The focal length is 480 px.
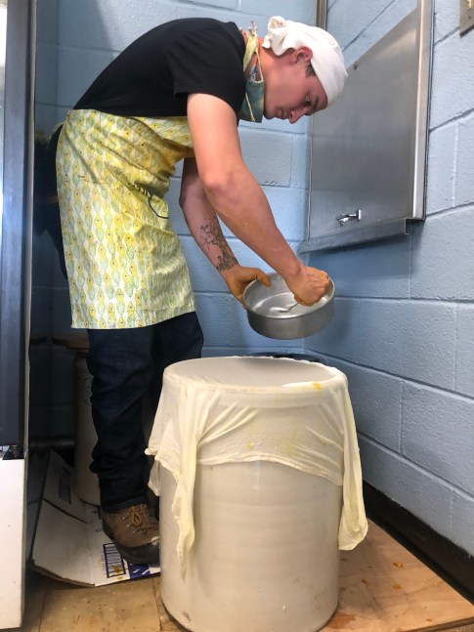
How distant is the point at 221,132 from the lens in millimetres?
817

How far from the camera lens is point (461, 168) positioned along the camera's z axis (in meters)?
1.01

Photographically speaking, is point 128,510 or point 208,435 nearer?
point 208,435

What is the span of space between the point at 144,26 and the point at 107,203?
0.85m

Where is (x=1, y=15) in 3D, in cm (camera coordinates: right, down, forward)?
(-39, -50, 80)

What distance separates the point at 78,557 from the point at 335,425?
64 centimetres

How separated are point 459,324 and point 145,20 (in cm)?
132

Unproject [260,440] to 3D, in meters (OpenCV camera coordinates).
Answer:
(0.04, 0.20, 0.78)

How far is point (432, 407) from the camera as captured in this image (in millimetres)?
1085

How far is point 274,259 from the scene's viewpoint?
88 cm

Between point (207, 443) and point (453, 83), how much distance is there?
911mm

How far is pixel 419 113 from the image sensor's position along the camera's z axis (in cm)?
110

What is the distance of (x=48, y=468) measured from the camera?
1.35 metres

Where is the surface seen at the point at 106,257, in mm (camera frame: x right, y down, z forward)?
(-271, -121, 988)

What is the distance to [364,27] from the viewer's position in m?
1.39

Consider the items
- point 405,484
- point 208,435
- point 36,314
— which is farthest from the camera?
point 405,484

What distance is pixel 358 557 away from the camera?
1.09 meters

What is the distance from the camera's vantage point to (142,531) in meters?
1.03

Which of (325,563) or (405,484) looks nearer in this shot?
(325,563)

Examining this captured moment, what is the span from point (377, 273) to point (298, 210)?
0.50m

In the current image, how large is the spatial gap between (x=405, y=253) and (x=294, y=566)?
76cm

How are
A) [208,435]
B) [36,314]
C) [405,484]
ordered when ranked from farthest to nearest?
[405,484], [36,314], [208,435]

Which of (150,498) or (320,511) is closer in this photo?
(320,511)
